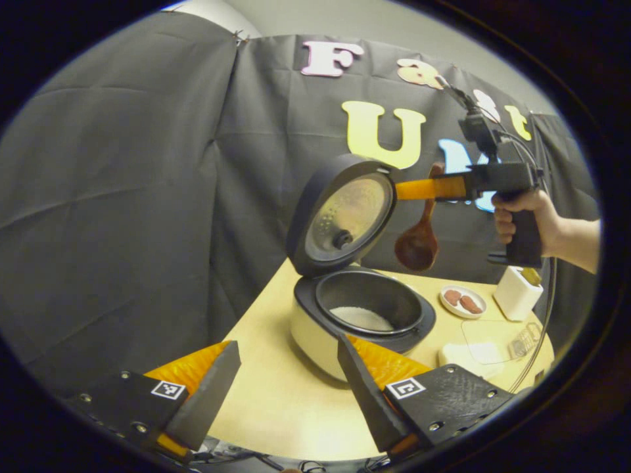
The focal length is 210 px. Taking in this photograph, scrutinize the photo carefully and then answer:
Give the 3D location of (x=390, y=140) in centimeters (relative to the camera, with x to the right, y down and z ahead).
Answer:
(31.5, -44.0, 74.0)

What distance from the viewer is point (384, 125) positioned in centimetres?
72.4

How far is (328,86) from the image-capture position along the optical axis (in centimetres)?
69.7

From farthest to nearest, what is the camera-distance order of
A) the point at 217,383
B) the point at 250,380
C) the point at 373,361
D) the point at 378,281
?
1. the point at 378,281
2. the point at 250,380
3. the point at 373,361
4. the point at 217,383

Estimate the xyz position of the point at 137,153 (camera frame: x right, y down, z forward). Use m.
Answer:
(-0.543, -0.310, 0.432)

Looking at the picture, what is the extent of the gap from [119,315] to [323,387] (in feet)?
2.145

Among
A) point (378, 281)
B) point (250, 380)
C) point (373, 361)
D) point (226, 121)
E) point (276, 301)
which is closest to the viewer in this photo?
point (373, 361)

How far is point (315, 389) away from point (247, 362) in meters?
0.148

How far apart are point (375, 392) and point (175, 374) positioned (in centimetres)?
10.3

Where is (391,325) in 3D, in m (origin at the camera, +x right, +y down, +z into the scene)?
(0.183, 0.230, 0.426)

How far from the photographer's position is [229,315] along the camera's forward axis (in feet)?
3.296

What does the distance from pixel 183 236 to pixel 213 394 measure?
750mm

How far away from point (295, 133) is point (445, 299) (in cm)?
93.4

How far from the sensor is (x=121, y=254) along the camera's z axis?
43.3 cm

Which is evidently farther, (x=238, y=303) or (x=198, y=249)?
(x=238, y=303)

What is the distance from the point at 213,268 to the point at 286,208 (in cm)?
49.0

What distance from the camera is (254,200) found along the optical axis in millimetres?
872

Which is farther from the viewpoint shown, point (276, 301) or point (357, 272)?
point (276, 301)

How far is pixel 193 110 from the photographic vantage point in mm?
585

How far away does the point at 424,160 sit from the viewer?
740 millimetres

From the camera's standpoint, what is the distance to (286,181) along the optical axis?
2.752 feet

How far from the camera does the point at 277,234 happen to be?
920mm

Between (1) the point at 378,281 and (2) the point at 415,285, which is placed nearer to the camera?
(1) the point at 378,281
